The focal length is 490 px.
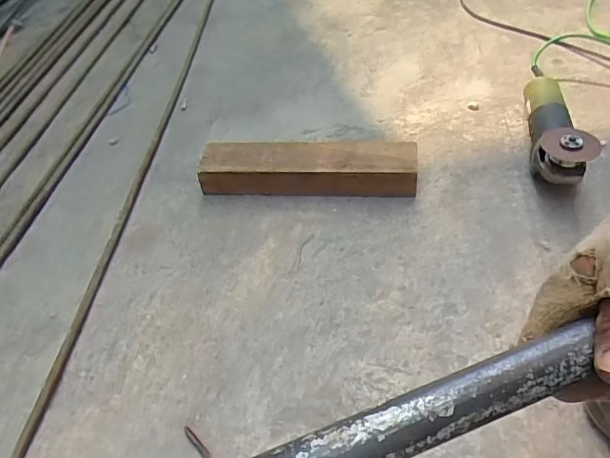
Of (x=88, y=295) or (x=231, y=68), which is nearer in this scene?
(x=88, y=295)

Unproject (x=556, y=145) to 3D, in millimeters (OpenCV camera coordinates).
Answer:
(363, -120, 684)

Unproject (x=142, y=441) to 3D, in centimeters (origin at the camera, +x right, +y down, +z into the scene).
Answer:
(-18.4, 24.1, 56.3)

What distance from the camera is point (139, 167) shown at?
85.0 centimetres

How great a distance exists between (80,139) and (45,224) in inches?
8.36

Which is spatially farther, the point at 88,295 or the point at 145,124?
the point at 145,124

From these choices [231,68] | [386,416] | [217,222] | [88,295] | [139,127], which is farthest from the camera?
[231,68]

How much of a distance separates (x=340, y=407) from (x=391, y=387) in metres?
0.065

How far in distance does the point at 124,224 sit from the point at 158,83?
0.398 m

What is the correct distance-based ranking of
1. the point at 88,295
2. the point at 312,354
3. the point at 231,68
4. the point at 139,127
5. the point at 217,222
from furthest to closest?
the point at 231,68, the point at 139,127, the point at 217,222, the point at 88,295, the point at 312,354

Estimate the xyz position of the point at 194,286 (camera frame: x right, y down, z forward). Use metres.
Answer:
(-0.156, 0.082, 0.699)

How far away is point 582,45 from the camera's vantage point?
3.077ft

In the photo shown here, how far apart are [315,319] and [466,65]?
65.1 cm

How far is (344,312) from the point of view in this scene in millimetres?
640

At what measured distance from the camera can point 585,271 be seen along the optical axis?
27.6 cm

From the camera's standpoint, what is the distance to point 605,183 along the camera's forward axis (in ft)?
2.432

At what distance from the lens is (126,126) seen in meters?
0.953

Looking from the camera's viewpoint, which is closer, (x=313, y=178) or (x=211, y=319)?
(x=211, y=319)

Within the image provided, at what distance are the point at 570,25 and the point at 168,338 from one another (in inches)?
42.01

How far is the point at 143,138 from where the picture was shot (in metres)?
0.906

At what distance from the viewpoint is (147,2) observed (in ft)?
4.190

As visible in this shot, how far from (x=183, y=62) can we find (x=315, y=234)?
1.897 feet

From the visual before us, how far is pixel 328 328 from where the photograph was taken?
628mm
